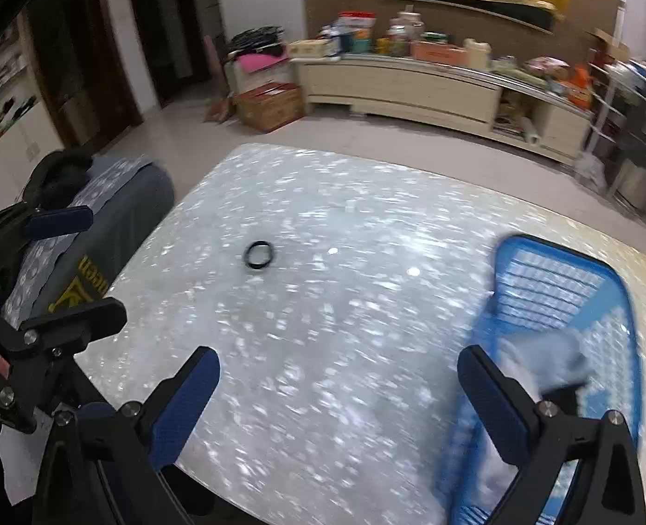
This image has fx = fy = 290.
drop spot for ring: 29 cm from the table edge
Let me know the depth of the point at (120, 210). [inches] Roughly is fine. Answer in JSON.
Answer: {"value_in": 23}
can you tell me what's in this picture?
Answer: a shiny, pale-covered table with a small black ring and a blue plastic basket holding some cloth on it, with black gripper parts in front and a long, cluttered cabinet in the background.
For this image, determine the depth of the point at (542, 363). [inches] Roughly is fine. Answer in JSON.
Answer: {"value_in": 8}
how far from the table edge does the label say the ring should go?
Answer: the label says it should go 29 cm from the table edge.
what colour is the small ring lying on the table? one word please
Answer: black
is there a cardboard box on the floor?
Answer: yes, there's a brown cardboard box on the floor near the cabinet.
